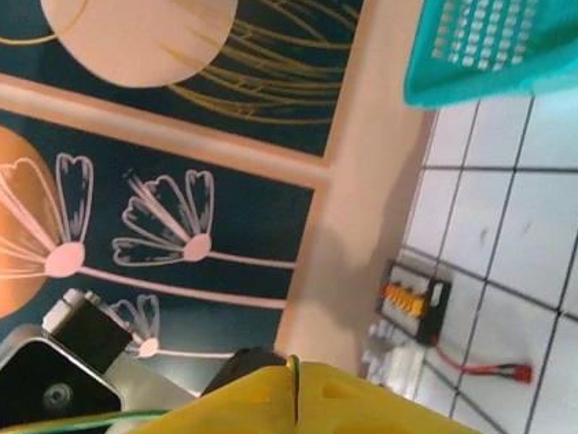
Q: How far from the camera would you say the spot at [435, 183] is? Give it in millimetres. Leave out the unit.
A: 626
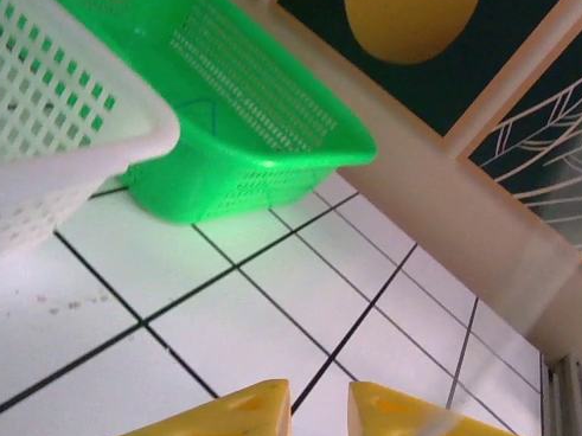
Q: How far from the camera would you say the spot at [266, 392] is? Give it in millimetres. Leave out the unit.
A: 83
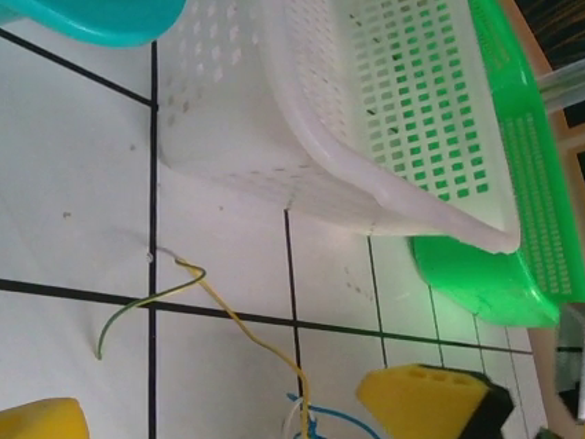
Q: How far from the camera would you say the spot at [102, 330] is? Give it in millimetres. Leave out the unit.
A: 217
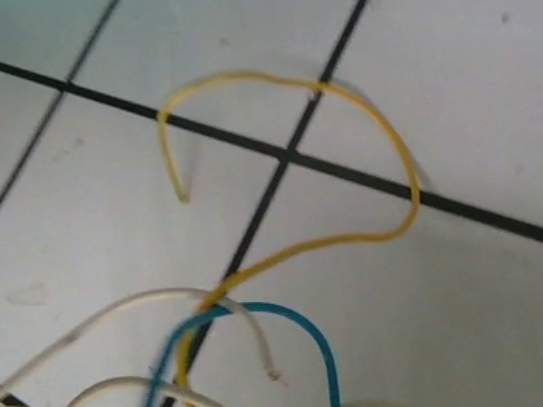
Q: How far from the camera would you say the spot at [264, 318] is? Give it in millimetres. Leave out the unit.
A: 163
